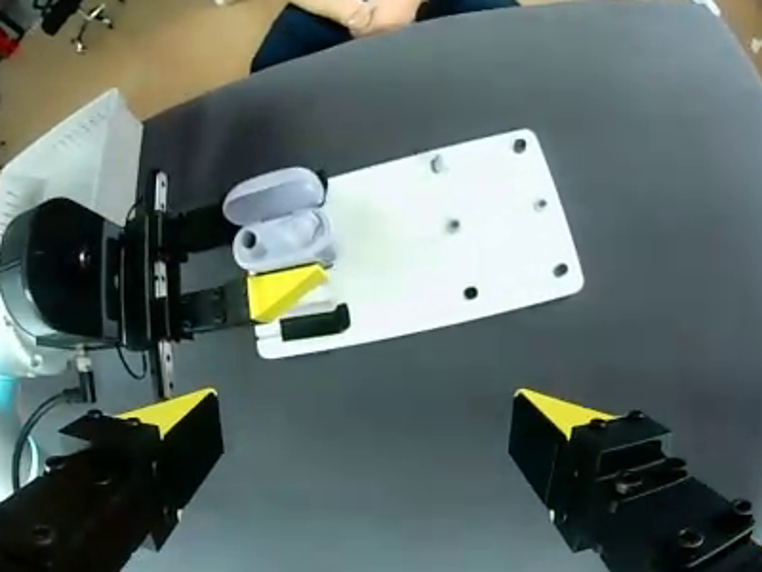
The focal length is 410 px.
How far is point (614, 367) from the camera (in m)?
0.30
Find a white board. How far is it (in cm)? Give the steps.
Pixel: (454, 233)
Opposite edges: (383, 164), (425, 331)
Size in the image = √((425 − 383)² + (331 − 164)²) = 172 px
True size ≈ 16.0 cm
Distance = focal length × true size / size in the image = 410 × 16.0 / 172 = 38.1 cm
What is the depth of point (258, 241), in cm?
18.6
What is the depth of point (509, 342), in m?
0.32
